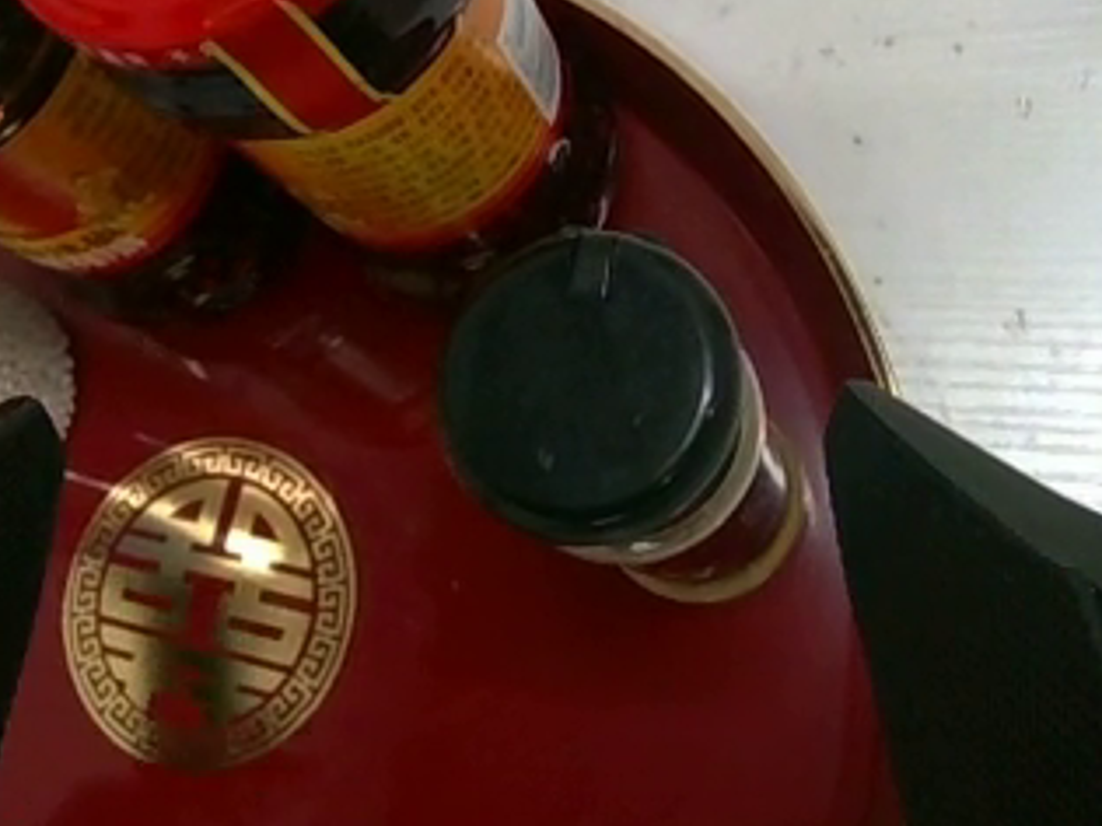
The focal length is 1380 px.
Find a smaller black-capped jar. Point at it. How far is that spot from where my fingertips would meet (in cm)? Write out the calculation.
Where the fingertips would meet: pixel (439, 422), depth ≈ 14.9 cm
Smaller black-capped jar: pixel (599, 390), depth ≈ 17.4 cm
Ahead = object depth - fingertip depth = 17.4 - 14.9 = 2.5 cm
Right of the fingertips ≈ 1.9 cm
Down from the fingertips ≈ -0.1 cm
Total distance = √(ahead² + right² + down²) = √(2.5² + 1.9² + (-0.1)²) = 3.1 cm
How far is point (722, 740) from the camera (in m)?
0.26
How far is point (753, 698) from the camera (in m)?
0.26
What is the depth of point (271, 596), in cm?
29.2
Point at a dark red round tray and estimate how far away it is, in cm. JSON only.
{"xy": [376, 782], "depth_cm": 27.4}
